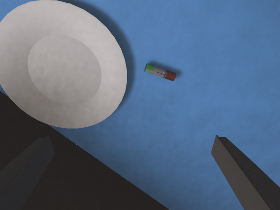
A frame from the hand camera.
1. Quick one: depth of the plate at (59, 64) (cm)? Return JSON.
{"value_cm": 32.6}
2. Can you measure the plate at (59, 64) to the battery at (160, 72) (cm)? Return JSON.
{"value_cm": 20.4}
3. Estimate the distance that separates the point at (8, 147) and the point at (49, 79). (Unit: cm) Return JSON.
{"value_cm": 34.1}
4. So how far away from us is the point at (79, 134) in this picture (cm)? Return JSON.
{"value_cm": 40.7}
